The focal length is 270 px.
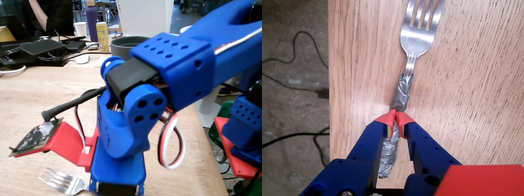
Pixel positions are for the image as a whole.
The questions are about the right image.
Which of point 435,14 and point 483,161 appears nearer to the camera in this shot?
point 435,14

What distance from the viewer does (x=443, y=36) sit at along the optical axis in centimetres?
18.7

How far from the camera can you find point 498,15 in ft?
0.592

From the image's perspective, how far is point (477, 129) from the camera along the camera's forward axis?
0.231 metres

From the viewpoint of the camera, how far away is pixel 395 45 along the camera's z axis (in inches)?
7.50

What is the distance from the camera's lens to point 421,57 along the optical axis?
19.5cm

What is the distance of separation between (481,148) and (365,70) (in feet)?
0.421

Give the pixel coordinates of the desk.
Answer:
(467, 81)

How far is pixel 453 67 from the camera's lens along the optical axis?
19.9 cm

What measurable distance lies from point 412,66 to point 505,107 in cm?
8.9

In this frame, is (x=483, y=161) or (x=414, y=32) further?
(x=483, y=161)

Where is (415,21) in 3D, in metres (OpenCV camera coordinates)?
(0.009, -0.050, 0.179)

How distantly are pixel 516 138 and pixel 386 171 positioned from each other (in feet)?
0.396

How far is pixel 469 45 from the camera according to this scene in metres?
0.191

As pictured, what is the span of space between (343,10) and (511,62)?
128mm

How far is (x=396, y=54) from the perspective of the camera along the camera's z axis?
7.64 inches

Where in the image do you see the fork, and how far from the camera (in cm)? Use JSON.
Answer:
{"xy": [405, 83], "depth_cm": 19.4}

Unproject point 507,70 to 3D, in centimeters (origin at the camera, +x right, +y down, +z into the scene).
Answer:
(8.1, -2.0, 20.2)
